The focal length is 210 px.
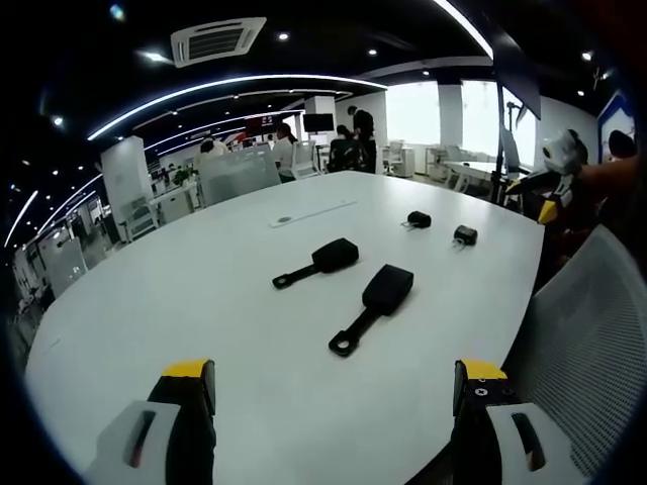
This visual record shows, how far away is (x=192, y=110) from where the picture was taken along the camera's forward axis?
146.57 inches

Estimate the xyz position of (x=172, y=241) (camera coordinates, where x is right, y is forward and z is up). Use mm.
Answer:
(-557, 584, 58)

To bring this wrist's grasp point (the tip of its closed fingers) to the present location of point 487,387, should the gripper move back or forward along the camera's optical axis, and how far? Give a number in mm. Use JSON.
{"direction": "back", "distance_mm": 52}

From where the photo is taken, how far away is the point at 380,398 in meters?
0.18

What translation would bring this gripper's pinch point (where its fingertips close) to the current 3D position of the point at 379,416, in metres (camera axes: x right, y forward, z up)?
(0.040, 0.044, -0.091)

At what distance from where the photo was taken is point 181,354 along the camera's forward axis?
22.5cm

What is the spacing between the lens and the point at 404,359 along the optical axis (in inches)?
8.36

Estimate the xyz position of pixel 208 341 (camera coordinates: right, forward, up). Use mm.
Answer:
(-177, 249, -116)

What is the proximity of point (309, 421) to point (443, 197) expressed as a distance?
783 millimetres

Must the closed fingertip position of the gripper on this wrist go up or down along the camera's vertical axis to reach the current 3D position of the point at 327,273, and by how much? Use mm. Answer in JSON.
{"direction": "up", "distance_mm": 34}

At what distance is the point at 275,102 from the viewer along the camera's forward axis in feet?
17.04

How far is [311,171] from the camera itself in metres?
2.70

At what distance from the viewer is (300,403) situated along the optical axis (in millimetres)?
178

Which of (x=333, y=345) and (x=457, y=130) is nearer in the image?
(x=333, y=345)

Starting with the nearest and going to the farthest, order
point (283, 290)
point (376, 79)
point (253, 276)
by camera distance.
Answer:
1. point (283, 290)
2. point (253, 276)
3. point (376, 79)

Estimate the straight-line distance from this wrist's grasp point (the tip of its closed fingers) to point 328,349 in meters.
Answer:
0.13

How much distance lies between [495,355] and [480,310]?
7.9cm

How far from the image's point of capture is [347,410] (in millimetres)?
169

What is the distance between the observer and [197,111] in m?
3.92

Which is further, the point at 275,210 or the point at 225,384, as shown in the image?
the point at 275,210

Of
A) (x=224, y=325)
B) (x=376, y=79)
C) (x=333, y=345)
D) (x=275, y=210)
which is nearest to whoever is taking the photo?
(x=333, y=345)

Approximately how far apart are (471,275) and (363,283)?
19.5 cm

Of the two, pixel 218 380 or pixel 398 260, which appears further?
pixel 398 260

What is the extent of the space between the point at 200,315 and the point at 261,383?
0.17 metres

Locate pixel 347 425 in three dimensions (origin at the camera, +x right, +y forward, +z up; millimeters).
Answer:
(13, 155, -156)

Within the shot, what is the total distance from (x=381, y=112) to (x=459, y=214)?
5914mm

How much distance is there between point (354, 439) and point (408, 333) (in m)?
0.14
